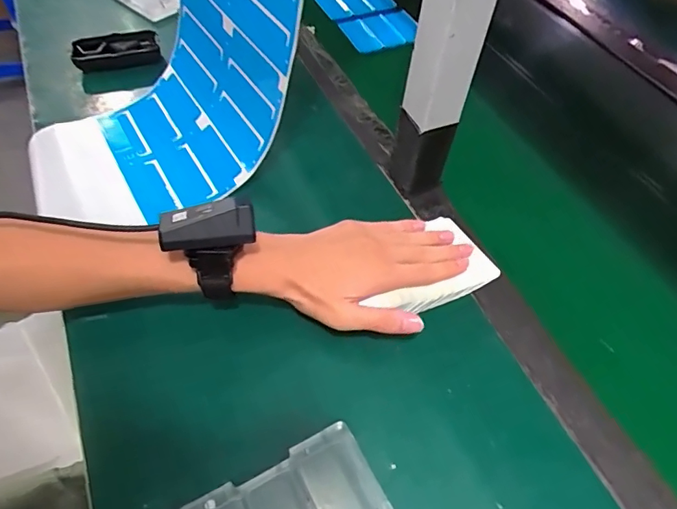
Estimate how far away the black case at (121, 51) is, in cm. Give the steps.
Edges: (70, 57), (159, 46)
Physical size ≈ 11.0 cm
Apparent size = √((159 − 70)² + (57 − 46)²) = 90 px
Focal length ≈ 480 px
Depth = focal length × physical size / apparent size = 480 × 11.0 / 90 = 58.7 cm
